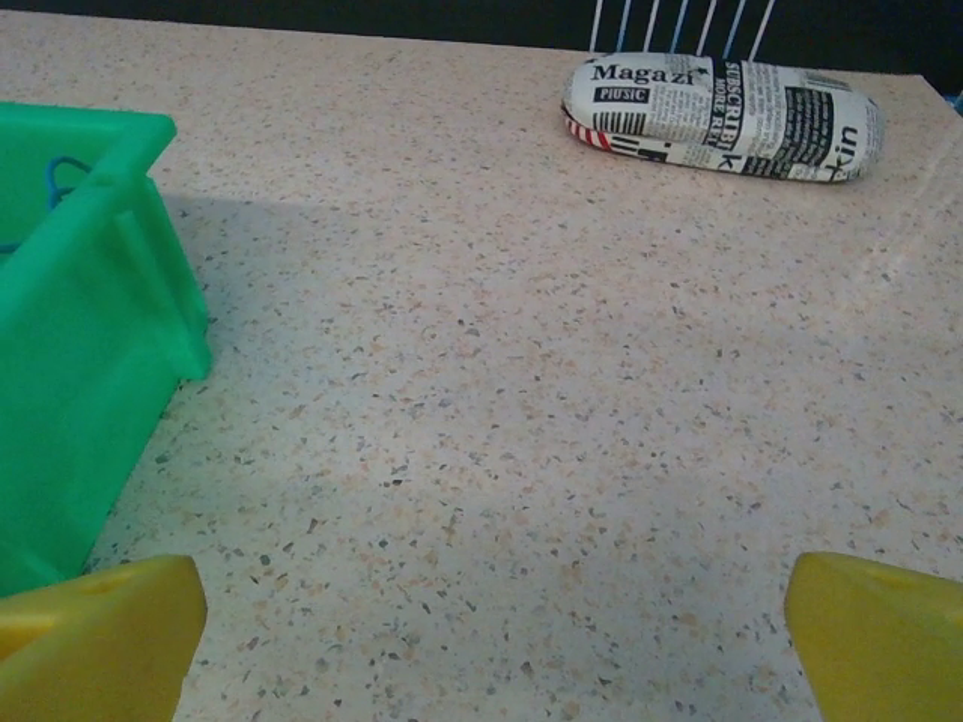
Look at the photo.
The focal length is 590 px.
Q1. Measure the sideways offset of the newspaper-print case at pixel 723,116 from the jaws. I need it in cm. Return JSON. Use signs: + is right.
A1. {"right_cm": 11.5}

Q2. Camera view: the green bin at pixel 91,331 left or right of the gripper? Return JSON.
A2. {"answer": "left"}

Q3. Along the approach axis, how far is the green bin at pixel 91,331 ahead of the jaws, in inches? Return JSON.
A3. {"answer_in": 2.6}

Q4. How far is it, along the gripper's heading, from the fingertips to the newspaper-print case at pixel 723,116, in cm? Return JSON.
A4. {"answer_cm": 24.5}

